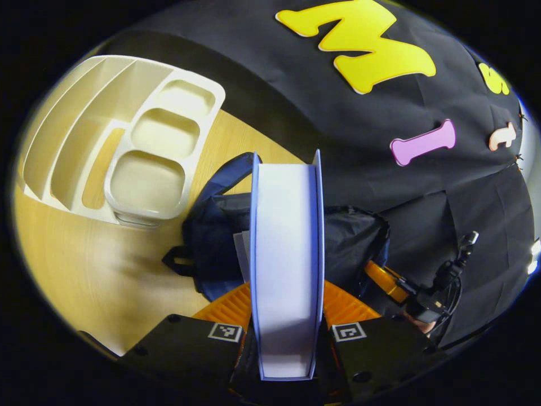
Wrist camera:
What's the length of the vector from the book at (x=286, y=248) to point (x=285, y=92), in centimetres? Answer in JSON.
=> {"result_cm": 40.9}
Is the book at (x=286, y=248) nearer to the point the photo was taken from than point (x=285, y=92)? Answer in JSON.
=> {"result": true}
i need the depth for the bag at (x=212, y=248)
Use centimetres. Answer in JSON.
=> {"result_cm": 32.1}
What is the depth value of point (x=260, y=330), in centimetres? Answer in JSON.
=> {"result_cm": 8.4}
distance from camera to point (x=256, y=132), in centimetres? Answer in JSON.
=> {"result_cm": 50.3}
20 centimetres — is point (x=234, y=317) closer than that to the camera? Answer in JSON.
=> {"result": true}
